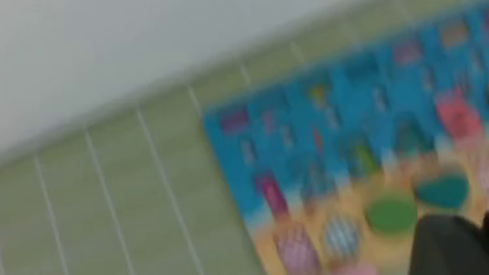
How wide is the green circle @ column 391, row 213 where the fingers would close on it? (in centimetres) Tell me briefly. About 3.3 centimetres.
distance from camera to the board @ column 449, row 115? (in centimetres) Tell me briefly. About 57.7 centimetres from the camera.
